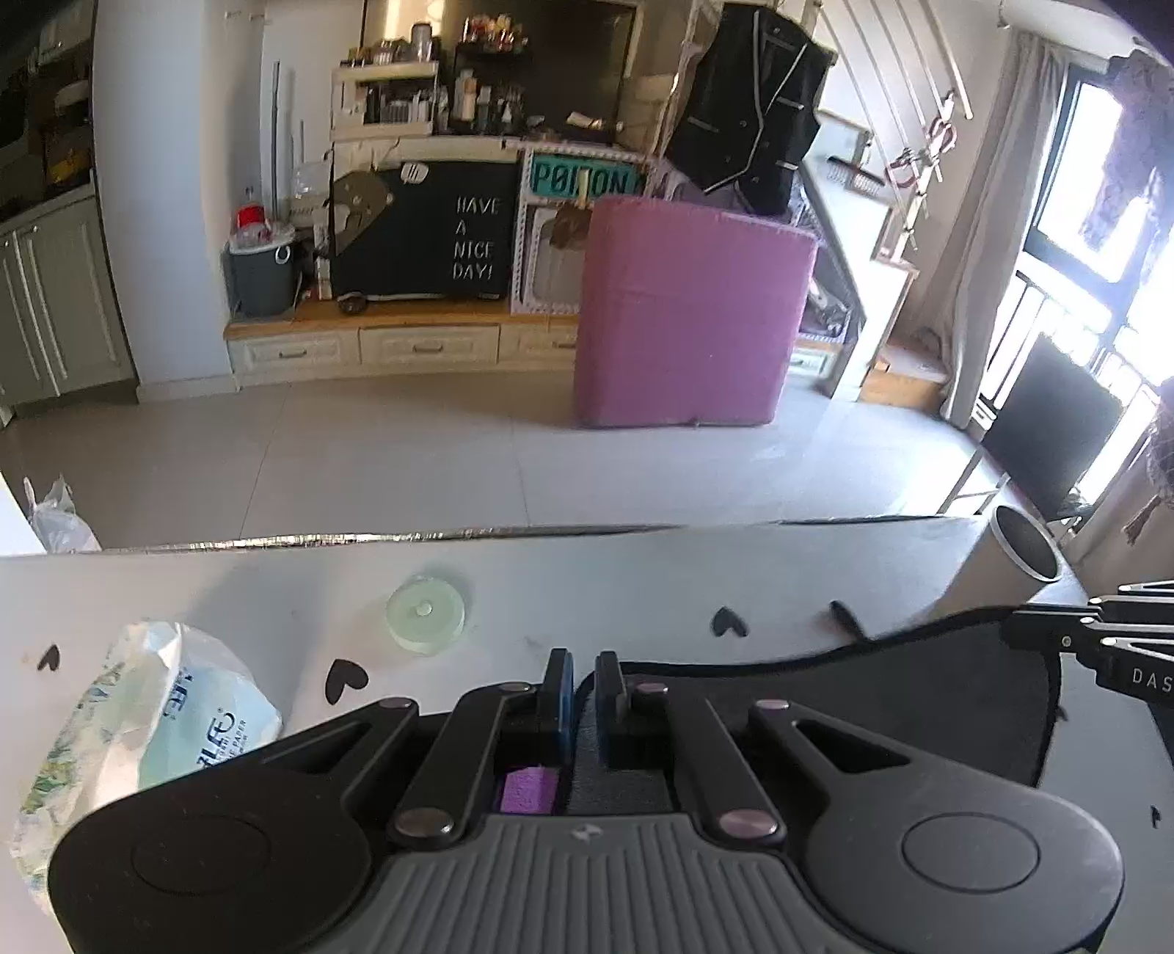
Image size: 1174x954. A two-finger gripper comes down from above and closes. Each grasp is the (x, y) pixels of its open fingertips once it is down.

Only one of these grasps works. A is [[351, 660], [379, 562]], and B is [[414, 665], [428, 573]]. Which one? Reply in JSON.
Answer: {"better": "B", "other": "misses"}

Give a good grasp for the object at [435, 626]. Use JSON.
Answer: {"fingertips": [[372, 625], [480, 609]]}

